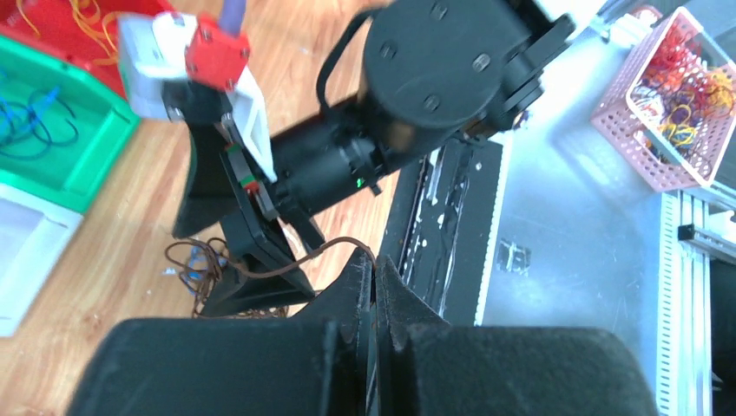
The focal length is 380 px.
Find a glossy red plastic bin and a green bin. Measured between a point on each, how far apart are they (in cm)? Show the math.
Glossy red plastic bin: pixel (52, 26), depth: about 41.6 cm
Green bin: pixel (60, 171), depth: about 38.9 cm
Offset across the image: about 16.8 cm
Depth offset = 41.6 - 38.9 = 2.7 cm
Total distance = sqrt(offset across the image^2 + depth offset^2) = sqrt(16.8^2 + 2.7^2) = 17.0 cm
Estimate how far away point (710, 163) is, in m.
0.614
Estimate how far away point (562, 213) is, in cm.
60.0
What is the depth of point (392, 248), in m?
0.504
